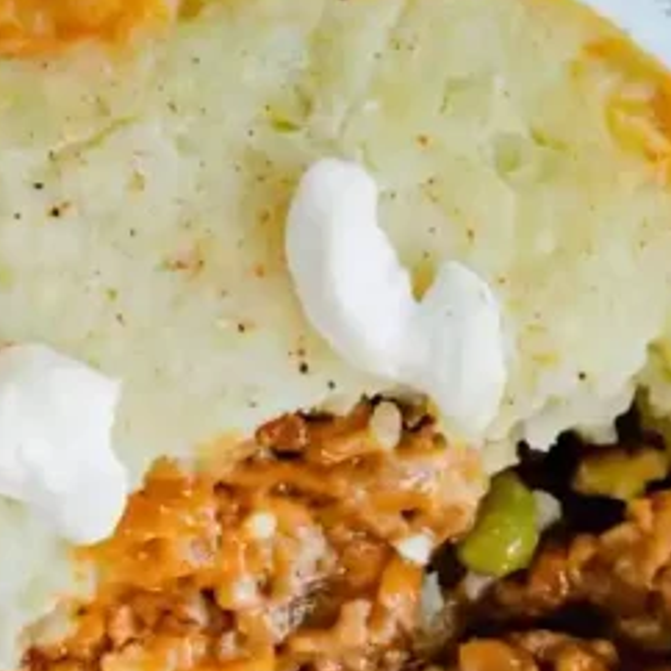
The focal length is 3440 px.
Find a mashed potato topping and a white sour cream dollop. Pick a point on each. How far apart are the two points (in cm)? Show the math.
Mashed potato topping: at (162, 273), depth: about 25.2 cm
White sour cream dollop: at (386, 300), depth: about 24.7 cm
Gap in the image plane: about 1.6 cm
Depth gap = 25.2 - 24.7 = 0.5 cm
Total distance = sqrt(gap in the image plane^2 + depth gap^2) = sqrt(1.6^2 + 0.5^2) = 1.7 cm
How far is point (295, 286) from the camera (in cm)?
25.2
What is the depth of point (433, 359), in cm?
24.9
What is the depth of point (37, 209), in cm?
25.2
